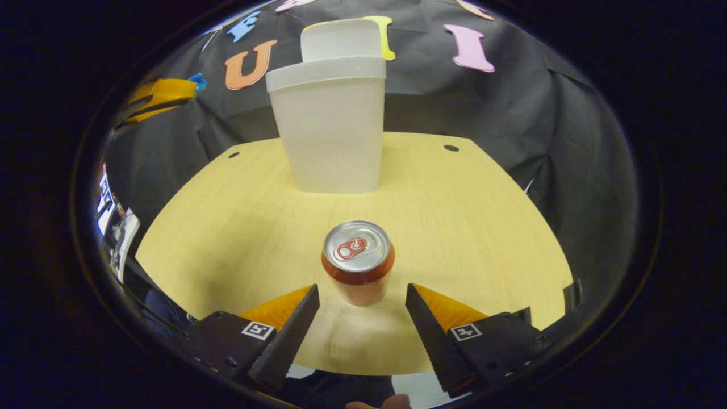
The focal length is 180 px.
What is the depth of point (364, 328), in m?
0.174
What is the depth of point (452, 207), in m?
0.321
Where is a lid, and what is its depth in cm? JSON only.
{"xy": [356, 243], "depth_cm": 14.5}
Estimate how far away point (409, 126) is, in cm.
60.8
